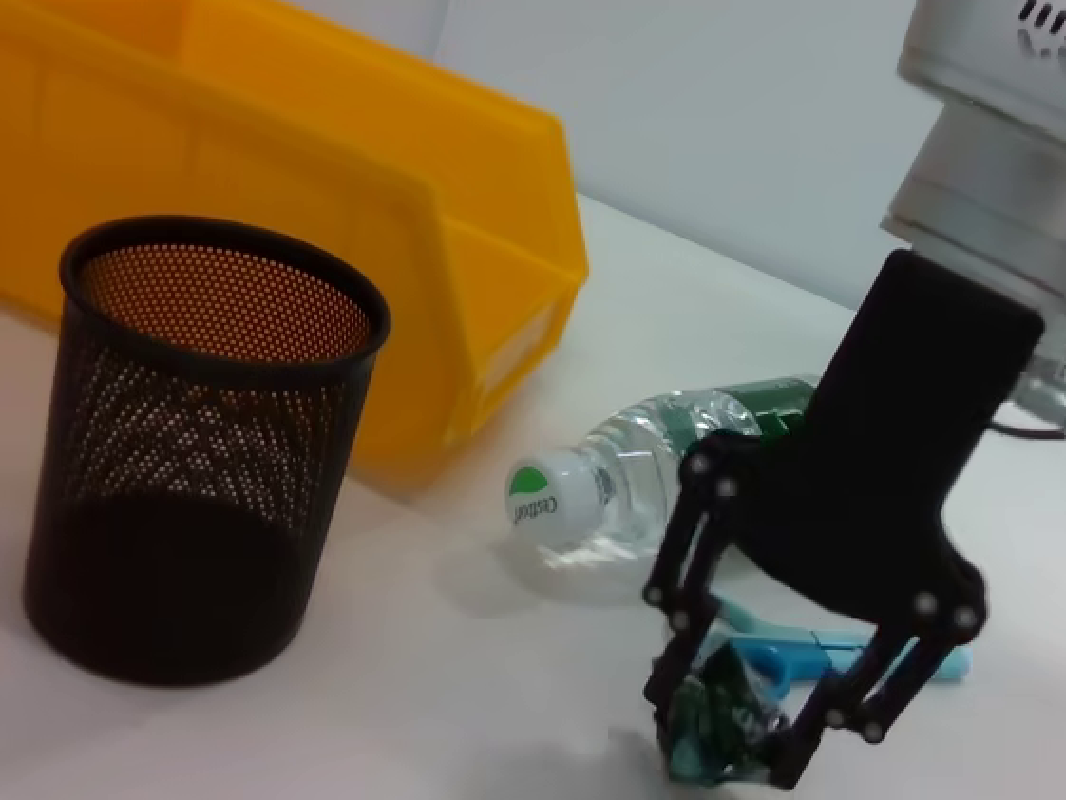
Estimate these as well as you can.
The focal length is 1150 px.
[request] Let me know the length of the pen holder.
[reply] 12.9 cm.
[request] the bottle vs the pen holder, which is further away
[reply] The bottle.
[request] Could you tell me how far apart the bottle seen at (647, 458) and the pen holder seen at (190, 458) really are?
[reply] 17.4 cm.
